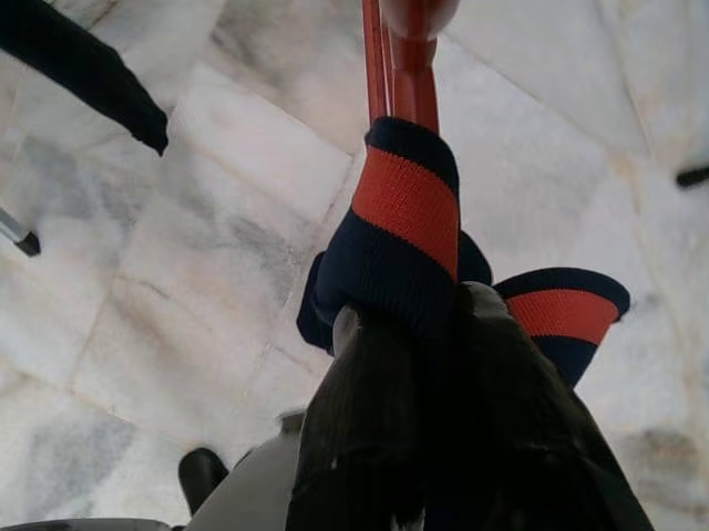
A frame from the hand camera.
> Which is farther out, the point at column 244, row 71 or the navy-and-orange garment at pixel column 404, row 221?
the point at column 244, row 71
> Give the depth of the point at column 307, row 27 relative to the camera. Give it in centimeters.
Close to 69.5 cm.
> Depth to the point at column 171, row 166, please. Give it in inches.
It's roughly 27.7 in from the lens.
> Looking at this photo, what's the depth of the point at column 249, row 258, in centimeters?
The camera is 67.2 cm from the point at column 249, row 258.
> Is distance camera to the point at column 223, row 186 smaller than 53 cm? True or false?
False.
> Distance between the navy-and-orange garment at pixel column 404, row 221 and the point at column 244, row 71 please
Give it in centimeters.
Estimated: 71.0 cm.
